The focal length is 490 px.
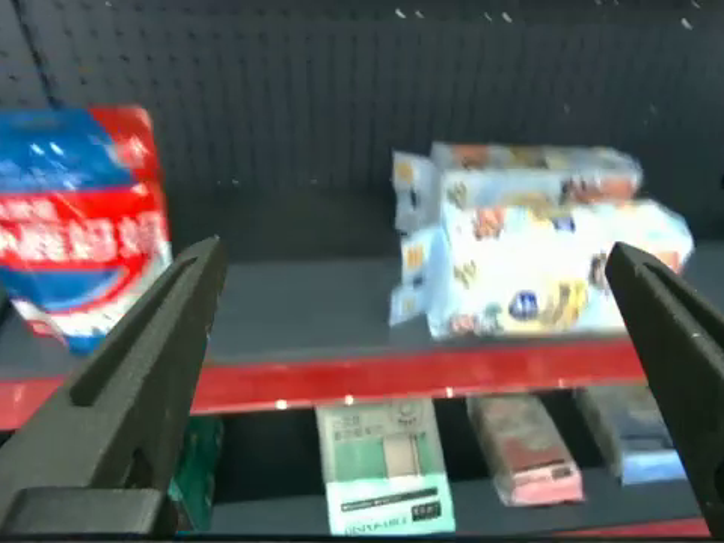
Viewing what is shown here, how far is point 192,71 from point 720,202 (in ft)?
2.28

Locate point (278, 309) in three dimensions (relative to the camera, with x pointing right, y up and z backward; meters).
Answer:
(-0.077, -0.036, -0.459)

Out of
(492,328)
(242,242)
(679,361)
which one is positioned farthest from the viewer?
(242,242)

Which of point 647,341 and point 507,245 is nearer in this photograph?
point 647,341

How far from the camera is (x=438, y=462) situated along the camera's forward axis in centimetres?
68.4

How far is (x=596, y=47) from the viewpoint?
0.59m

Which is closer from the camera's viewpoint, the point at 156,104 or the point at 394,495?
the point at 156,104

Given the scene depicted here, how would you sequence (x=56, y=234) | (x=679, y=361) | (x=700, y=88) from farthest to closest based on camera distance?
(x=700, y=88) → (x=56, y=234) → (x=679, y=361)

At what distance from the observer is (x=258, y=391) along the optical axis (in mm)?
413

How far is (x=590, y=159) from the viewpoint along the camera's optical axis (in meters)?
0.50

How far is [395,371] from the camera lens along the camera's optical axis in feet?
1.38

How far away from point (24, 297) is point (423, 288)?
1.057 ft

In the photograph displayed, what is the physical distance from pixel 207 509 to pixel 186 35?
1.902ft

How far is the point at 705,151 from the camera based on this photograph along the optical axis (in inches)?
26.51

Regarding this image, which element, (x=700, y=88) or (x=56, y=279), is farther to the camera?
(x=700, y=88)

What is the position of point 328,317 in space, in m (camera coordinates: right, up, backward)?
(-0.031, -0.042, -0.453)

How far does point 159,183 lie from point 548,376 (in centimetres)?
36.3

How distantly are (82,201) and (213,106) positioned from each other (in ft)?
0.85

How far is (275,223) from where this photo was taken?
569mm

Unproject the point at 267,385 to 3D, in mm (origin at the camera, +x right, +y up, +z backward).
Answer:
(-78, -95, -413)

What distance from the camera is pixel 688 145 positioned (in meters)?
0.66

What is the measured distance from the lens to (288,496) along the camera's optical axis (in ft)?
2.31

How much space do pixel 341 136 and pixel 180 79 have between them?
188 mm
